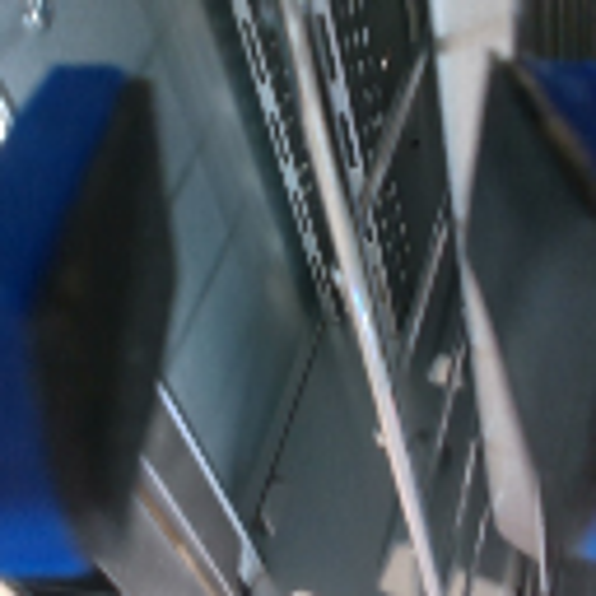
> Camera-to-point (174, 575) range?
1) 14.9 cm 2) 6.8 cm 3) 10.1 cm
1
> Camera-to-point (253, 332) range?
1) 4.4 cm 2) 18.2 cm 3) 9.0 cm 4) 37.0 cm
2
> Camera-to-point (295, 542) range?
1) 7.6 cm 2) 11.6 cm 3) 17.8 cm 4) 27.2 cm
3
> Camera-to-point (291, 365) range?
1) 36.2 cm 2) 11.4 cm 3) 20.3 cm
3
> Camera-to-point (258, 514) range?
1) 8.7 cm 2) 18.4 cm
2
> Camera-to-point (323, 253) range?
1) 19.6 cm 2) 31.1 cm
1
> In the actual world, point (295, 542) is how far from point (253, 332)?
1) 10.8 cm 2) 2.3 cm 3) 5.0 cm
3
